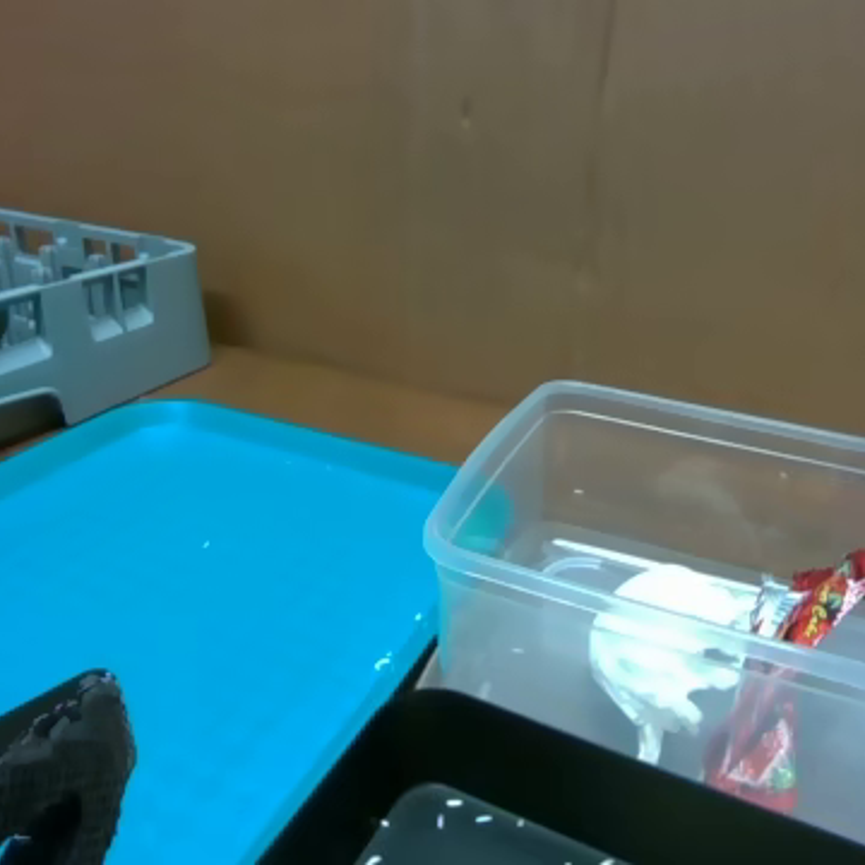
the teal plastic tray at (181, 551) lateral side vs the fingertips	Left
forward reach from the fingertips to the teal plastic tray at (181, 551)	293 millimeters
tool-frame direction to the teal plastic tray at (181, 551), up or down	Down
